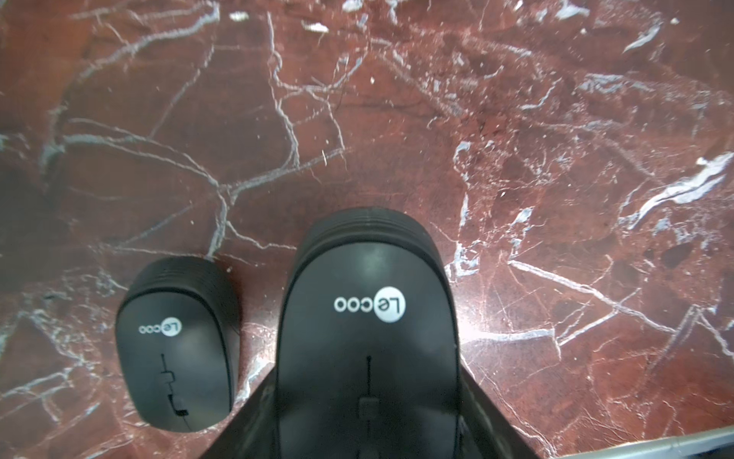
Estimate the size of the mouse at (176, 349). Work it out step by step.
True size ≈ 9.6 cm
Edge pixels: (176, 431), (178, 256)
Size in pixels = √((178 - 176)² + (431 - 256)²) = 175 px
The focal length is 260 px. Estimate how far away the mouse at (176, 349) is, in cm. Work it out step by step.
Depth = focal length × true size / size in pixels = 260 × 9.6 / 175 = 14.3 cm
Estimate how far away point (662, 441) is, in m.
0.198
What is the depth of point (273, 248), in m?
0.169
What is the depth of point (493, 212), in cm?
18.2
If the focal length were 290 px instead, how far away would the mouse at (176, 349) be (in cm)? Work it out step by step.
Depth = focal length × true size / size in pixels = 290 × 9.6 / 175 = 15.9 cm
